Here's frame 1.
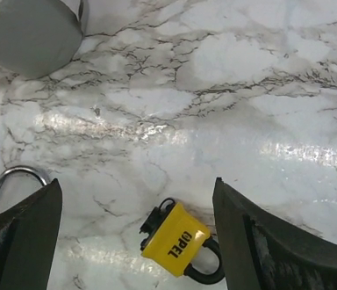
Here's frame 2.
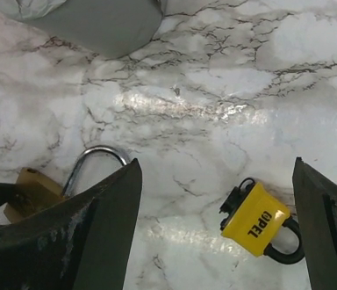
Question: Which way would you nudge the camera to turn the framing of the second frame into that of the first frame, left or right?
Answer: right

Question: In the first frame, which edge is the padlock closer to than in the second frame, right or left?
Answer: left

